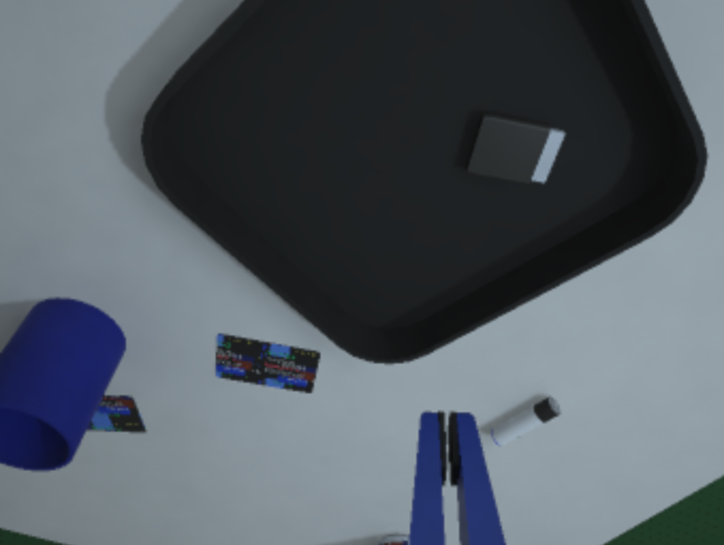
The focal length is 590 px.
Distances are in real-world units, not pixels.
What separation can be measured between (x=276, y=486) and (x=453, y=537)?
8.85 inches

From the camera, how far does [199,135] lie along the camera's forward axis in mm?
382

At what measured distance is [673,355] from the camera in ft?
1.545

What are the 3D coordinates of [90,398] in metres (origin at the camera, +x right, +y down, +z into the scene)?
(-0.199, 0.095, 0.436)

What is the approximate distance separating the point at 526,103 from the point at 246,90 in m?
0.163

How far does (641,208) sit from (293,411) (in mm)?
337

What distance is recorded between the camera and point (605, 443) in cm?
54.4

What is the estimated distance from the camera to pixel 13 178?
41.2cm

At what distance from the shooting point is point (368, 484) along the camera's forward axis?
607 mm

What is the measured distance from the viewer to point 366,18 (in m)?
0.336

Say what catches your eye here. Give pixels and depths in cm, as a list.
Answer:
- battery (526, 422): 50.8 cm
- plug (513, 148): 36.2 cm
- tray (406, 86): 35.6 cm
- mug (41, 383): 40.7 cm
- card (265, 364): 50.4 cm

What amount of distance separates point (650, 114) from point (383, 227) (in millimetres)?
175

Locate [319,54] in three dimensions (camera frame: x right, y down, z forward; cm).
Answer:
(-2.2, -11.8, 34.9)

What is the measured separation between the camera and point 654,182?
0.380m

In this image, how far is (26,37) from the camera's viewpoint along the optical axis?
358 mm
